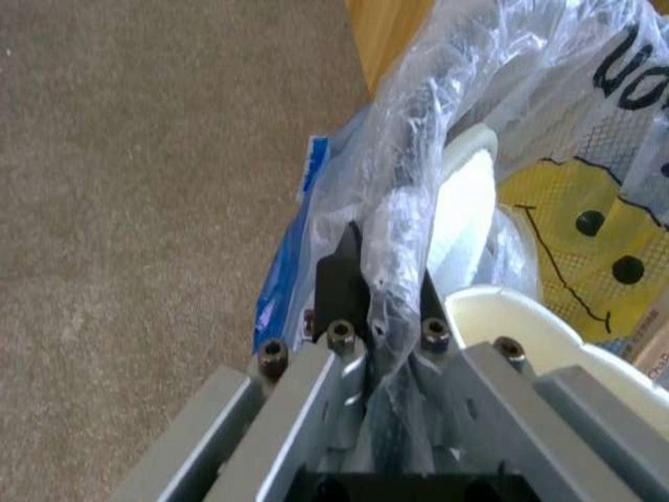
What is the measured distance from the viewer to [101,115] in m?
0.43

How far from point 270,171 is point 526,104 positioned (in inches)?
13.79

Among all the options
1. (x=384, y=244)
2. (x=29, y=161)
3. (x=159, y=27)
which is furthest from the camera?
(x=159, y=27)

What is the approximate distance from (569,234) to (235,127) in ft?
1.34

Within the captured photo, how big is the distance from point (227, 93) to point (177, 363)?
0.29m

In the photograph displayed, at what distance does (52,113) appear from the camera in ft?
1.37

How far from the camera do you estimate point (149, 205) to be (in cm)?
41.5

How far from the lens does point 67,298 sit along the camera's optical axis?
0.36m

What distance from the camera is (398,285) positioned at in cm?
10.4

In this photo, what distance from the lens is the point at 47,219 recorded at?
0.38m

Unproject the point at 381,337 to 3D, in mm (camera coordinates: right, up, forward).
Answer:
(15, -19, 104)

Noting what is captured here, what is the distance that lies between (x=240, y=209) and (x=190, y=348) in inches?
5.63

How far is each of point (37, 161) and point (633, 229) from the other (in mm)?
567

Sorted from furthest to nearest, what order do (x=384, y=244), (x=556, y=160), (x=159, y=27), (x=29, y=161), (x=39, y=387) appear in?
(x=159, y=27) → (x=29, y=161) → (x=39, y=387) → (x=556, y=160) → (x=384, y=244)

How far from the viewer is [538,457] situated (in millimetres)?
65

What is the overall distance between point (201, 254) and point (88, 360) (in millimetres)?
140

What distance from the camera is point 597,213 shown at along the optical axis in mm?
199

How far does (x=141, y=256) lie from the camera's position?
0.40 metres

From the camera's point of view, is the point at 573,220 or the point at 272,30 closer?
the point at 573,220

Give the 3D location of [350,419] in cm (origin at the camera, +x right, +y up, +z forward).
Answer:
(0.5, -3.7, 10.0)

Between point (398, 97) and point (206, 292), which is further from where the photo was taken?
point (206, 292)

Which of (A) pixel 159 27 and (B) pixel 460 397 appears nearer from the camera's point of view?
(B) pixel 460 397

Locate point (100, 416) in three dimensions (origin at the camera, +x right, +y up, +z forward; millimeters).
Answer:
(-236, -124, 339)
